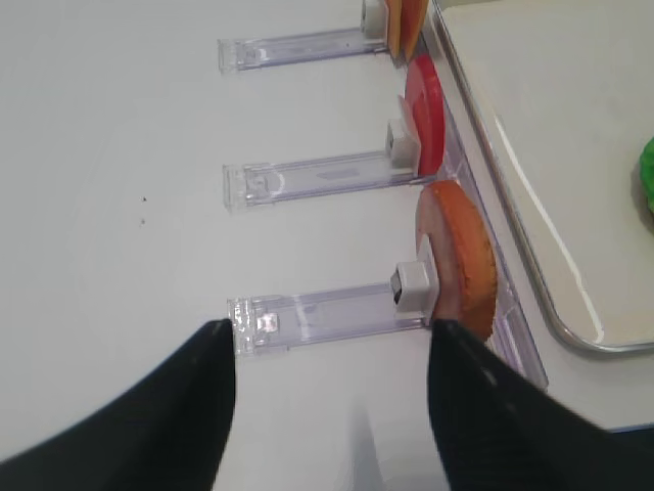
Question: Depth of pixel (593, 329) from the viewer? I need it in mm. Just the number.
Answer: 316

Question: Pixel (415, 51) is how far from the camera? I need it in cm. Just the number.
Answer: 44.6

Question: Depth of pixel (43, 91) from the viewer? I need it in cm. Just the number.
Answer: 44.9

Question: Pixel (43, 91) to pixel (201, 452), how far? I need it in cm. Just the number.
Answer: 45.1

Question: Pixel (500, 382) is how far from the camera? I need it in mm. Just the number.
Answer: 87

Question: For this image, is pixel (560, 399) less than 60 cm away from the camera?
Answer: Yep.

